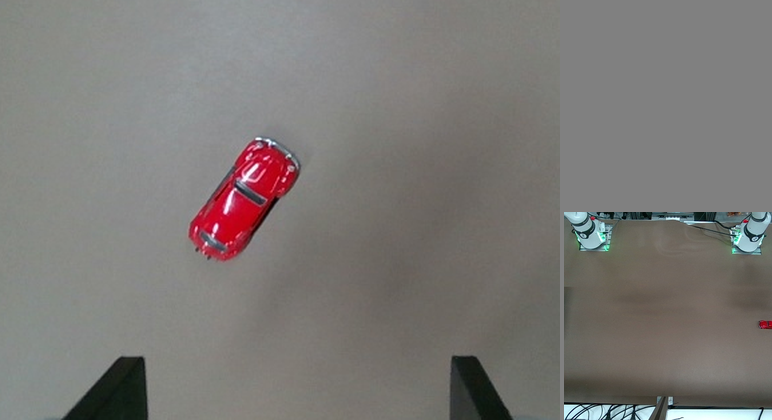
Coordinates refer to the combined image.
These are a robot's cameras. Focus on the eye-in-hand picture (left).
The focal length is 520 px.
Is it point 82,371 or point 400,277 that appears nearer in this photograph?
point 400,277

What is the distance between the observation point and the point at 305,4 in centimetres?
39.9

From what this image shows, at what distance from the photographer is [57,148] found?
1.429 feet

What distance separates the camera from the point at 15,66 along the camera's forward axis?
42.1 centimetres

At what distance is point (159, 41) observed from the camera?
16.21 inches

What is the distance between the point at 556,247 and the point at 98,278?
397 mm

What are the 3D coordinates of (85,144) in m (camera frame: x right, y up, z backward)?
(-0.157, 0.054, -0.434)

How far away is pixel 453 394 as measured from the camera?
0.146 metres

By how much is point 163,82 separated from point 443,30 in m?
0.230

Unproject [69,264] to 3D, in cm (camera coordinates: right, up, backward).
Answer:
(-17.7, -4.5, -46.0)

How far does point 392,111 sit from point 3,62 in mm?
312

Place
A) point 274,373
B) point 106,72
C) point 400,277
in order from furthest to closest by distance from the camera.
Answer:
point 274,373
point 400,277
point 106,72

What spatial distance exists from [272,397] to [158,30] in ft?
1.091

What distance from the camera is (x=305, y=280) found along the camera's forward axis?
454 millimetres

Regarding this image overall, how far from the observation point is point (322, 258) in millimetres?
448

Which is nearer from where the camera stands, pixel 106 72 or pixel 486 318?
pixel 106 72

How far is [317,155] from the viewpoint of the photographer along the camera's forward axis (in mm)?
427

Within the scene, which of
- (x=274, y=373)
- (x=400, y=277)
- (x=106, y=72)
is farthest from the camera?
(x=274, y=373)

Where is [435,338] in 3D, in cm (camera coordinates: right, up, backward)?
(13.9, -11.5, -45.8)

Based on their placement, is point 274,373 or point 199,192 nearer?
point 199,192

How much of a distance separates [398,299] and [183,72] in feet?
0.865

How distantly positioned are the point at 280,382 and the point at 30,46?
0.352 metres

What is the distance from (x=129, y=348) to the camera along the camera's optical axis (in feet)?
1.561
